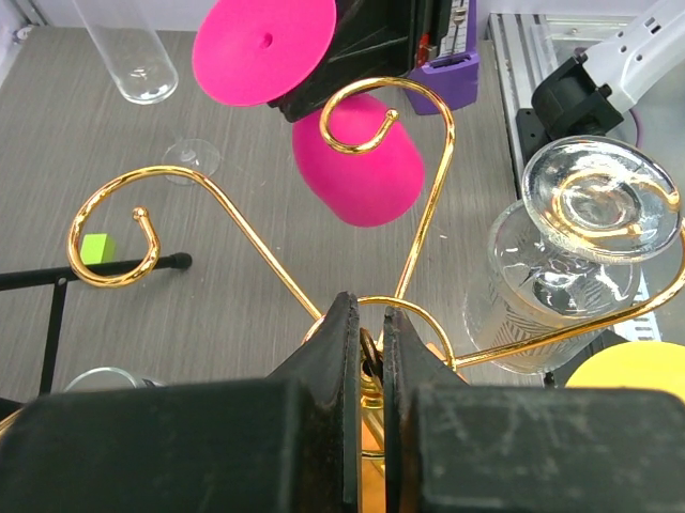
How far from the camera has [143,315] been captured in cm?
52.2

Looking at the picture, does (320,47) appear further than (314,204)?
No

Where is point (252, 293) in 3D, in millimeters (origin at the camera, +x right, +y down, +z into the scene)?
(-99, 41, 527)

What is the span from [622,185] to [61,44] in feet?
2.704

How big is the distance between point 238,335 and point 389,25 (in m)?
0.358

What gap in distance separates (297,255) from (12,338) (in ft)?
1.012

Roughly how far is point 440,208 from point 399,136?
27.4 cm

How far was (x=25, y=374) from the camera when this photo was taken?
49.9cm

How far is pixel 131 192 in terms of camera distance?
0.596m

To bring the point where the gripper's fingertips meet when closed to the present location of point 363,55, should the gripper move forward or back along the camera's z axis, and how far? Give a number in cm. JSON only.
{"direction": "forward", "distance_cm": 10.0}

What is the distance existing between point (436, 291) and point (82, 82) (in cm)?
57.9

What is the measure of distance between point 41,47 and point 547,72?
2.469 ft

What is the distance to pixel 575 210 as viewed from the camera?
0.159 meters

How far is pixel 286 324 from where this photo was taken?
0.509 meters

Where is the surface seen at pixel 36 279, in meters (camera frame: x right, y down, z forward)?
(-0.235, 0.018, 0.379)

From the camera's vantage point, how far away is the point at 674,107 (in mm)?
625

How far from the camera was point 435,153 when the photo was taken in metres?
0.605

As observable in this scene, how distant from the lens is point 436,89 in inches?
23.60

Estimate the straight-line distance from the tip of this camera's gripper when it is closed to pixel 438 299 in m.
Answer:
0.376

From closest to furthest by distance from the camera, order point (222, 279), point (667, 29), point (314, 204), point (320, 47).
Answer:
point (320, 47)
point (667, 29)
point (222, 279)
point (314, 204)

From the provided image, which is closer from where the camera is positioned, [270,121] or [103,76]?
[270,121]

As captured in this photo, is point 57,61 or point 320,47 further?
point 57,61

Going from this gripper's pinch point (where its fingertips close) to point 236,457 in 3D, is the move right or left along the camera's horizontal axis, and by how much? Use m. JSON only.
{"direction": "left", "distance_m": 0.019}

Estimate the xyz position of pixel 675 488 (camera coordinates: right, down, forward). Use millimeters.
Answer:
(22, 15, 28)

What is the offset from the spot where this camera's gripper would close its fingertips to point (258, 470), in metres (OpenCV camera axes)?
(-0.018, -0.002, -0.112)

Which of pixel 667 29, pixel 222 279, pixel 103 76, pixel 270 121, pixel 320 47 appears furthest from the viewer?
pixel 103 76

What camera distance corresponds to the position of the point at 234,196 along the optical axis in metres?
0.588
